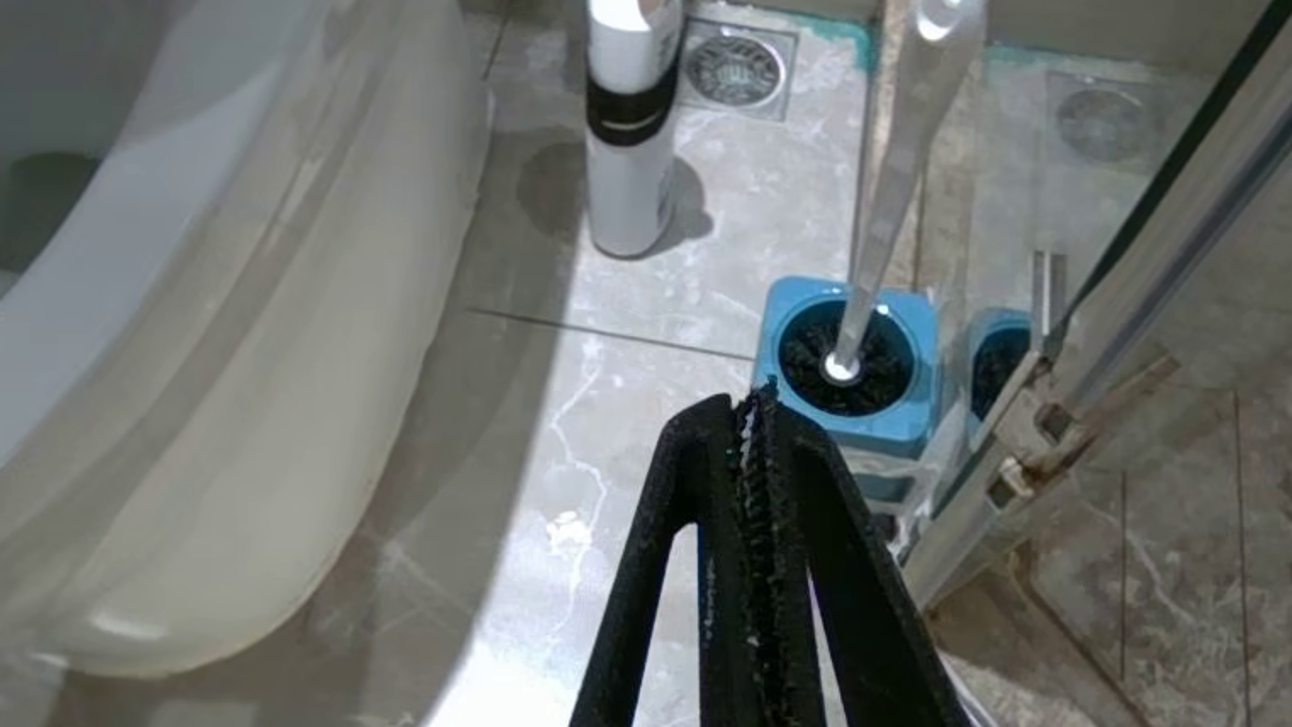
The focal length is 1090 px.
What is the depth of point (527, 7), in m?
0.948
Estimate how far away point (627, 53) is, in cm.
66.8
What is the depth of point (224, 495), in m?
0.600
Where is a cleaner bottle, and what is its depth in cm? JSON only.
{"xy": [630, 87], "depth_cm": 69.0}
